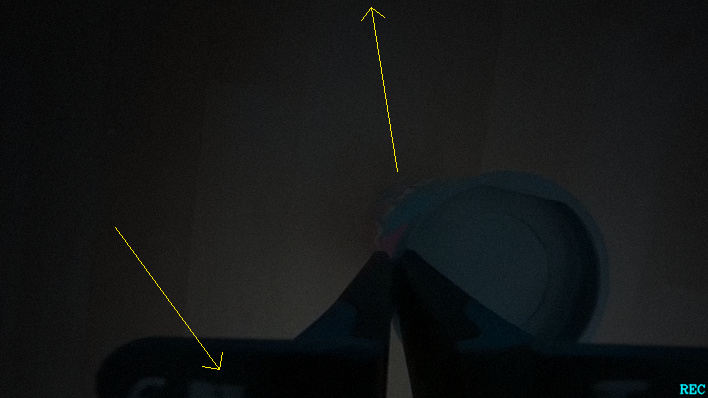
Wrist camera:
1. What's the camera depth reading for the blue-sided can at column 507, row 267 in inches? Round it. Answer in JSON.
{"value_in": 5}
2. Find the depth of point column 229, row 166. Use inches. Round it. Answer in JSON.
{"value_in": 7}
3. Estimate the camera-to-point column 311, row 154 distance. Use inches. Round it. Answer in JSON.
{"value_in": 7}
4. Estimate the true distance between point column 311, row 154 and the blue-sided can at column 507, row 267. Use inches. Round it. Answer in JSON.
{"value_in": 4}
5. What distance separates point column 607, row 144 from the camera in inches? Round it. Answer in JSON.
{"value_in": 7}
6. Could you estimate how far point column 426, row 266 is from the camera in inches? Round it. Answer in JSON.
{"value_in": 4}
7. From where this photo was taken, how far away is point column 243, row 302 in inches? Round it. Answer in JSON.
{"value_in": 7}
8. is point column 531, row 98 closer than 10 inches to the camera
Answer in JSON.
{"value": true}
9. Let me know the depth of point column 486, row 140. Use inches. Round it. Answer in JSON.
{"value_in": 7}
